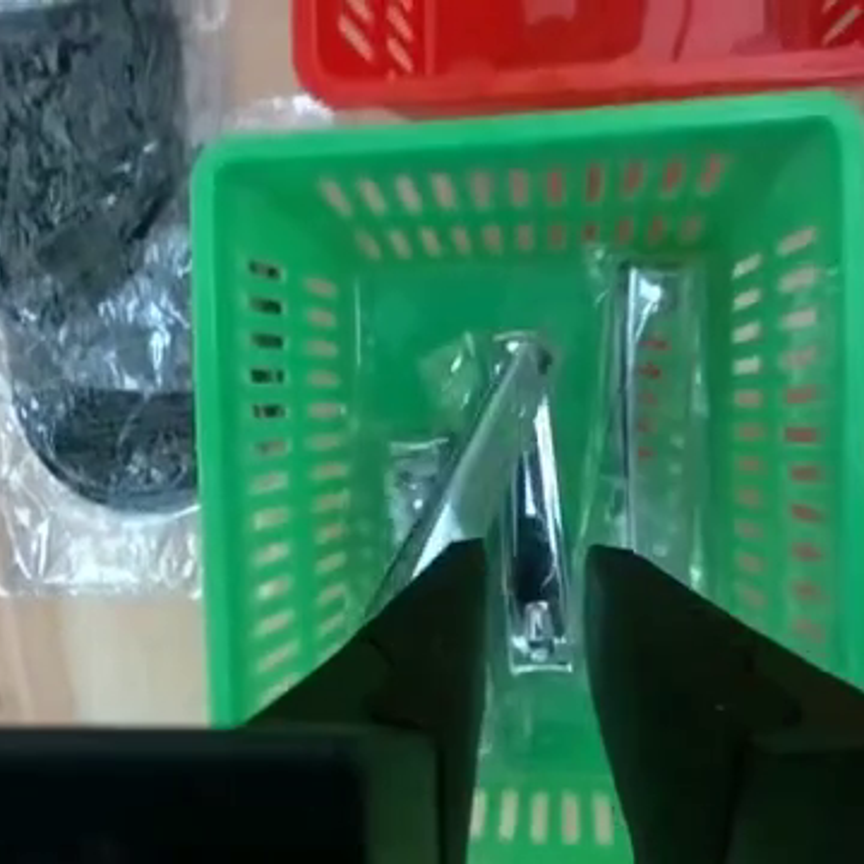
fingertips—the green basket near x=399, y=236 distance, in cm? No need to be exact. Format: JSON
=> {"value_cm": 9}
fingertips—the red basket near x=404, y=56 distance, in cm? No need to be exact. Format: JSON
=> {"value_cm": 12}
